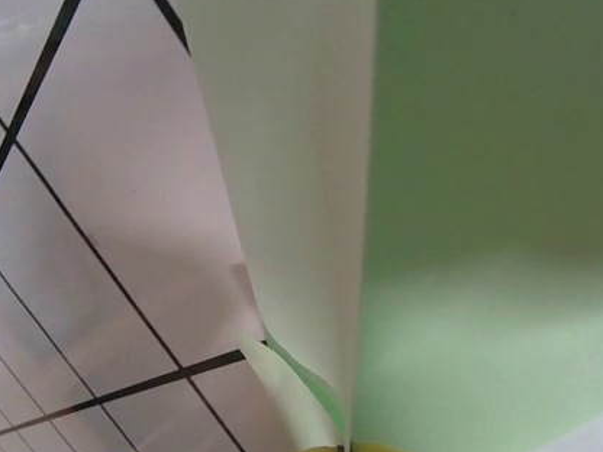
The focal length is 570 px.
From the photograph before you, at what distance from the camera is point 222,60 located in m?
0.12

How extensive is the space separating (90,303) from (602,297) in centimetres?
19.0

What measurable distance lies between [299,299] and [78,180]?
0.09 metres

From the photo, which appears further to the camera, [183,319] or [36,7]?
[183,319]

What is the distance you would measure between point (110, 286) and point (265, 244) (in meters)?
0.09

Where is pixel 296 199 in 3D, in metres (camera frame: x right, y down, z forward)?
(-0.001, -0.006, 0.129)

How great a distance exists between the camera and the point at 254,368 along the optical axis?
17.4 cm

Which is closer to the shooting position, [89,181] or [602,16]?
[602,16]

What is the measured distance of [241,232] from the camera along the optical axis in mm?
147

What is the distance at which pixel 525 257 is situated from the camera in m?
0.10

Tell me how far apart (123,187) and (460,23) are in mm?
114

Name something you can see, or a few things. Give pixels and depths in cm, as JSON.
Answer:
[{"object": "paper", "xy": [522, 173], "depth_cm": 9.3}]

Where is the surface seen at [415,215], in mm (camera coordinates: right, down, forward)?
(22, -2, 109)

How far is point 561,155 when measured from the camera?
0.288 ft

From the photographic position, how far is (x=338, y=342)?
14.5 cm

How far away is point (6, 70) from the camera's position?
180 millimetres

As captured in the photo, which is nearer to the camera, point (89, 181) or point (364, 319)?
point (364, 319)

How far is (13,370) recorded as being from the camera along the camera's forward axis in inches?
13.69
